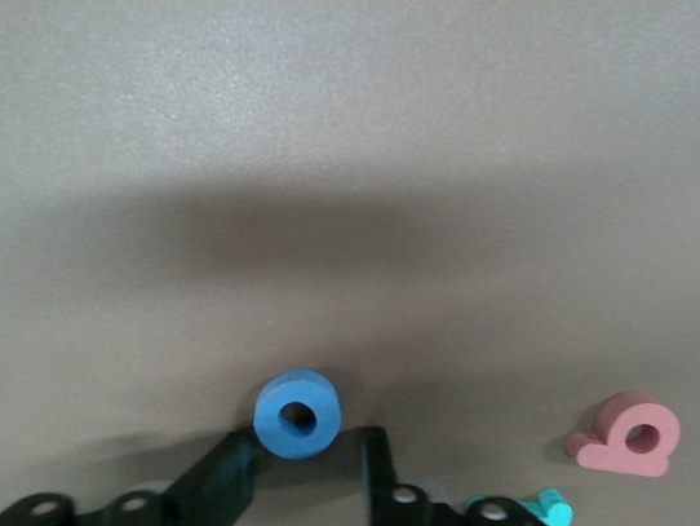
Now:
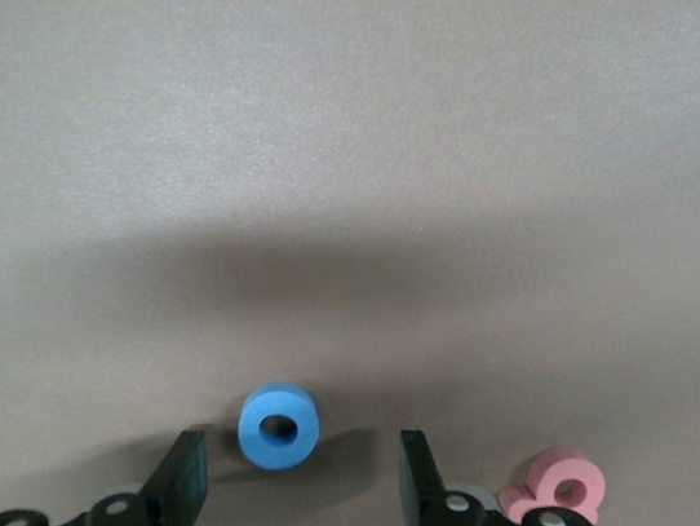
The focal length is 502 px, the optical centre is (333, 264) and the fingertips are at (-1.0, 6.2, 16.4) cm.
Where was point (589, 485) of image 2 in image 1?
[662, 429]
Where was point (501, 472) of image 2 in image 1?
[563, 418]
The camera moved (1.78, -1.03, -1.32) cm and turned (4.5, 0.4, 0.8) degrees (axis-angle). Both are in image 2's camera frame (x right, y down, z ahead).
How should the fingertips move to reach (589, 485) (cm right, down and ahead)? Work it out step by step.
In image 1: (662, 429)
Lens distortion: small
Corrected for the turn = (662, 429) rotated by (-4.5, -0.4, -0.8) degrees = (669, 468)
Shift in x = 669 - 589 = 80 px
Pixels from centre = 669 - 333 = 336 px
Depth = (focal length × move right - pixels from centre × move ahead) / shift = (502 × 1.78 - 336 × (-1.32)) / 80 = (893.56 - (-443.52)) / 80 = 1337.08 / 80 = 16.7 cm
Right of the camera ≈ 8.6 cm
Down from the camera ≈ 7.5 cm
Offset = (right, down, depth) - fingertips = (8.6, 7.5, 16.7) - (-1.0, 6.2, 16.4) = (9.6, 1.3, 0.3) cm
Between the fingers? no
